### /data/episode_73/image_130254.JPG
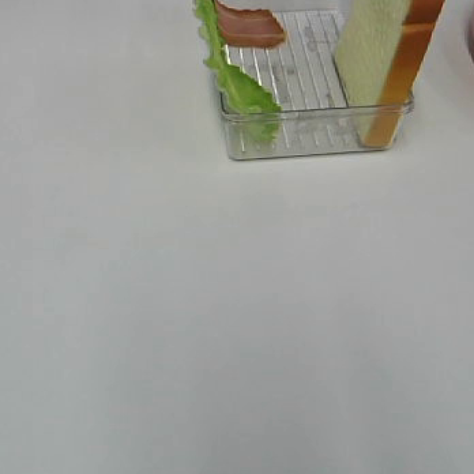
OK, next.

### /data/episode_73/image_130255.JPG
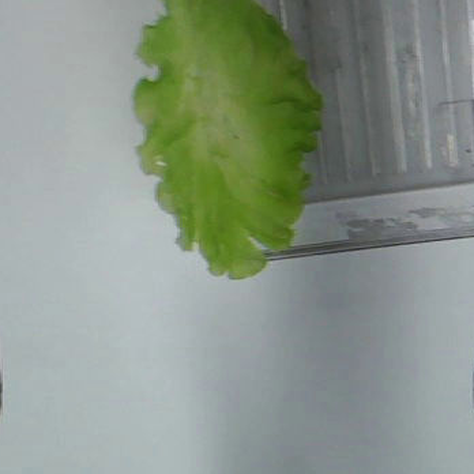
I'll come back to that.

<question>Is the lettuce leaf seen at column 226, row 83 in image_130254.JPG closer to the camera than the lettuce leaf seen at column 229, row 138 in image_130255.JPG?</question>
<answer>no</answer>
